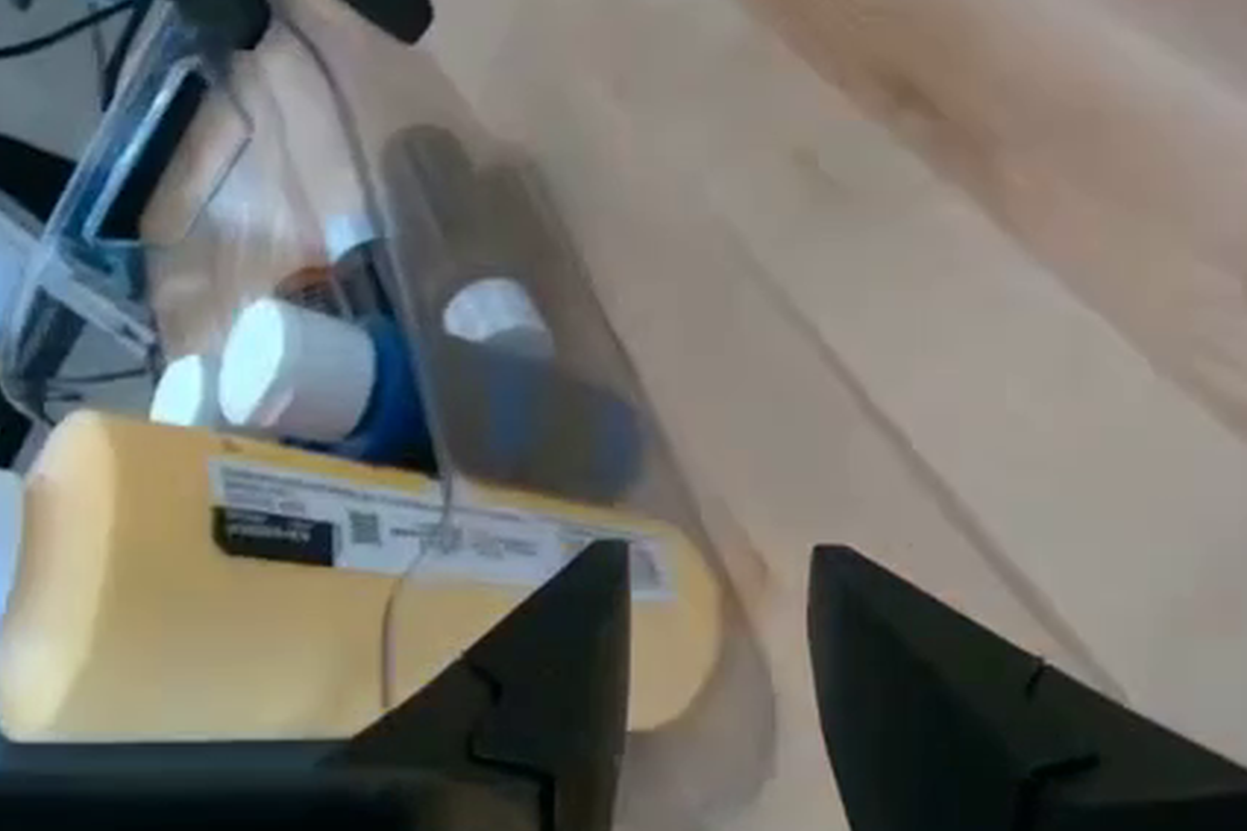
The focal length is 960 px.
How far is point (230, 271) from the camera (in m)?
0.481
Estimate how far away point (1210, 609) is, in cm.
15.9
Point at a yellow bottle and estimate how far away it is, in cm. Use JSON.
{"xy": [165, 577], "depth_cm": 13.1}
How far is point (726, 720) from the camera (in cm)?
22.1
